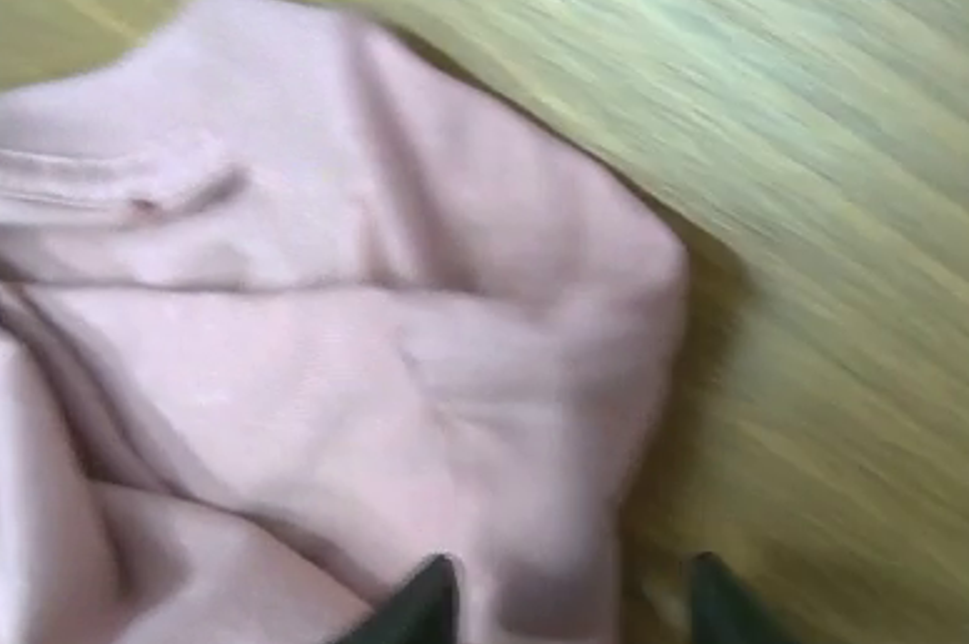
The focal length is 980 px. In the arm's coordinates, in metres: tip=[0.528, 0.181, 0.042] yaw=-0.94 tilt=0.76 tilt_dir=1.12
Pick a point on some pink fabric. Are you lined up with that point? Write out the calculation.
Pink fabric: at (265, 323)
Going straight down, the gripper lands at: (572, 574)
Offset right in the picture ≈ -0.064 m
Offset up in the picture ≈ 0.036 m
Picture right, in the arm's axes = (cos(yaw), sin(yaw)) = (cos(-0.94), sin(-0.94)) = (0.590, -0.808)
Picture up, in the arm's axes = (-sin(yaw), cos(yaw)) = (0.808, 0.590)
Move = offset right × picture right + offset up × picture up = -0.064 × (0.590, -0.808) + 0.036 × (0.808, 0.590) = (-0.009, 0.073) m
Target = tip + move = (0.528, 0.181) + (-0.009, 0.073) = (0.519, 0.254) m
Distance to move = √((-0.009)² + 0.073²) = 0.074 m
Lined up (within 0.02 m)? 0.074 ≥ 0.02, so no
